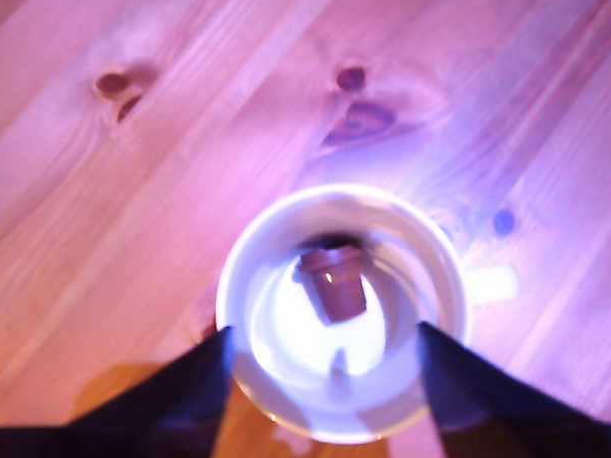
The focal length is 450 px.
> In terms of distance to the camera, which is greater: the brown capsule near x=333, y=282 or the spot at x=123, y=123?
The spot at x=123, y=123.
> From where this photo was taken, how far away is the spot at x=42, y=164? No need to be exact.
0.24 m.
> Which one is deeper in the image, the spot at x=426, y=125 or the spot at x=379, y=382?
The spot at x=426, y=125.
> Depth to the spot at x=588, y=90, please. No need to be exact.
0.24 m.
> Say the depth of the spot at x=240, y=418. No need to be exact.
0.22 m.
> In this picture, how far from the camera is the spot at x=21, y=419? No need to be exact.
0.22 m.
